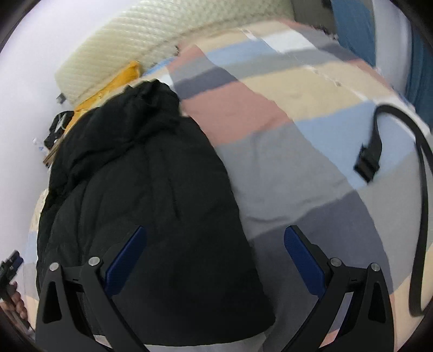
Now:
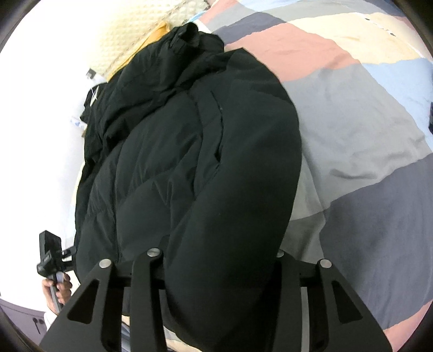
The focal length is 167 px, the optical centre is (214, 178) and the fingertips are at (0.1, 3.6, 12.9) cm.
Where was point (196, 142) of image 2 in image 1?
[147, 194]
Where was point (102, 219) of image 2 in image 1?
[66, 248]
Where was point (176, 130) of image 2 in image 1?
[132, 182]
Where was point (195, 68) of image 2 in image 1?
[152, 126]
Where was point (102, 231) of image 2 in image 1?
[66, 258]
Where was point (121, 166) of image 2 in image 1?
[85, 204]
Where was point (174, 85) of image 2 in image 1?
[133, 138]
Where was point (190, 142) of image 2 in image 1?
[142, 193]
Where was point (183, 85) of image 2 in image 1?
[140, 139]
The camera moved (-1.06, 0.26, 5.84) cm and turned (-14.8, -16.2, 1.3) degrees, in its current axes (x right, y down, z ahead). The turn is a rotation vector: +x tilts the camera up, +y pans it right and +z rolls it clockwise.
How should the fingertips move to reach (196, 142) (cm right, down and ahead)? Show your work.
In image 1: (147, 194)
Lens distortion: too large to triangulate
Depth ~ 16.8 cm
Right of the camera = (x - centre x) * depth / focal length = (196 - 214) * 16.8 / 167 = -1.8 cm
Down from the camera = (y - centre y) * depth / focal length = (142 - 178) * 16.8 / 167 = -3.6 cm
Offset = (right, down, depth) - fingertips = (-1.8, -3.6, 16.8) - (0.1, 3.6, 12.9) = (-1.9, -7.2, 3.9) cm
Between the fingers? no
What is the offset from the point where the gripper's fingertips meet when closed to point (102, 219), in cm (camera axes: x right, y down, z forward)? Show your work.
In image 1: (66, 248)
Lens distortion: too large to triangulate
Depth ~ 24.7 cm
Right of the camera ~ -20.4 cm
Down from the camera ~ 7.4 cm
Offset = (right, down, depth) - fingertips = (-20.4, 7.4, 24.7) - (0.1, 3.6, 12.9) = (-20.5, 3.8, 11.8) cm
Between the fingers? no
